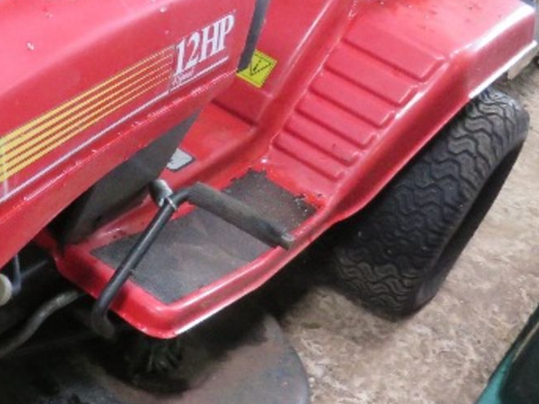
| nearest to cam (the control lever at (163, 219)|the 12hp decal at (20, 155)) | The 12hp decal |
